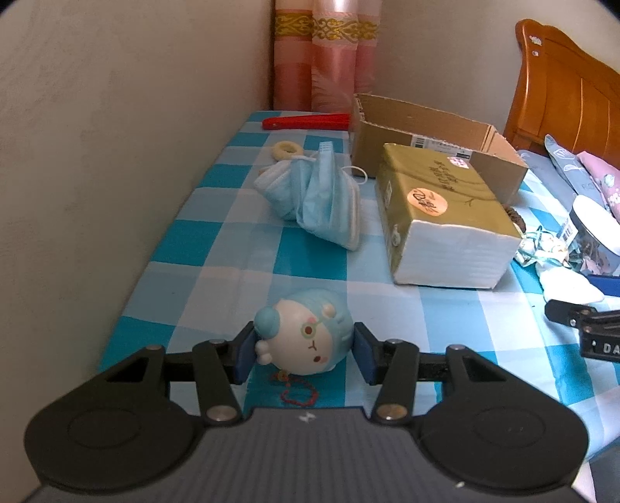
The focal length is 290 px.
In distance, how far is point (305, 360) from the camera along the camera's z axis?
125mm

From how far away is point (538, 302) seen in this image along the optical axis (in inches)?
7.91

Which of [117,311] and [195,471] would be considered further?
[117,311]

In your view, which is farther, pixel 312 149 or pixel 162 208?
pixel 312 149

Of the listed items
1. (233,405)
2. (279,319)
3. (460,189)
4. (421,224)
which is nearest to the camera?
(233,405)

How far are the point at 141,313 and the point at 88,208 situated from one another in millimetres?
84

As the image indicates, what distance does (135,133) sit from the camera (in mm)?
172

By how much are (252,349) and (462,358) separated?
88 millimetres

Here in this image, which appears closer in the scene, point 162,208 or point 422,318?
point 422,318

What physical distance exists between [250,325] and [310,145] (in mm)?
320

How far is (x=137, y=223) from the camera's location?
0.20 metres

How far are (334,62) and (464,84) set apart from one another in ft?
2.74

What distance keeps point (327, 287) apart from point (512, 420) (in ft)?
0.54

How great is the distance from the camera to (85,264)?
0.462 feet

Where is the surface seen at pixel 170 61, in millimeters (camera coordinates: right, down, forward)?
(-120, -175, 187)

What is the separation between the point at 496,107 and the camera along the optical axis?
948 millimetres

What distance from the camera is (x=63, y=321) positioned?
0.12m

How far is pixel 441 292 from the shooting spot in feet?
0.68

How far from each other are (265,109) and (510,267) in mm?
580

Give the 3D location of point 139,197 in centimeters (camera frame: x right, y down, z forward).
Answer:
(-13.2, -5.0, 19.6)

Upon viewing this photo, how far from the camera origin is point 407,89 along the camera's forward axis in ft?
3.24

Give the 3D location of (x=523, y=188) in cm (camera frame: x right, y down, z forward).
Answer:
(36.0, -12.0, 37.0)

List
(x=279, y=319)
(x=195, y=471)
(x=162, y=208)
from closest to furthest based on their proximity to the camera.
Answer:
(x=195, y=471) < (x=279, y=319) < (x=162, y=208)
